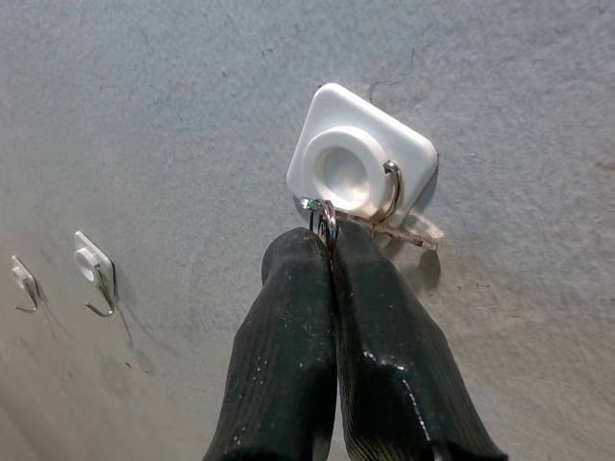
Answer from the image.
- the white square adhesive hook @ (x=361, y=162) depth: 0.116 m.
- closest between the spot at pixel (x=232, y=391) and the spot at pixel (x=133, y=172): The spot at pixel (x=232, y=391).
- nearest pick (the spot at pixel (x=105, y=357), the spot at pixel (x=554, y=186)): The spot at pixel (x=554, y=186).
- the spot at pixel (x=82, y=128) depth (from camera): 0.223 m.
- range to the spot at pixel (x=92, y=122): 0.213 m.
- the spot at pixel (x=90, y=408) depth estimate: 0.485 m.
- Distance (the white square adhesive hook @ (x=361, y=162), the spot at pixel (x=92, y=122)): 0.169 m.
